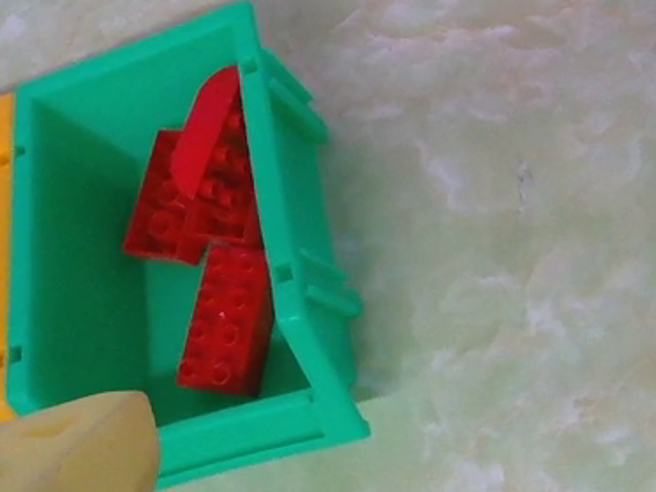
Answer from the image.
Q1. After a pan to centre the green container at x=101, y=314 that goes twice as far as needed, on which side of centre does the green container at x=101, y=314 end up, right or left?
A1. right

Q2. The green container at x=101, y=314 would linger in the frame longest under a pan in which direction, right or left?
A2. left

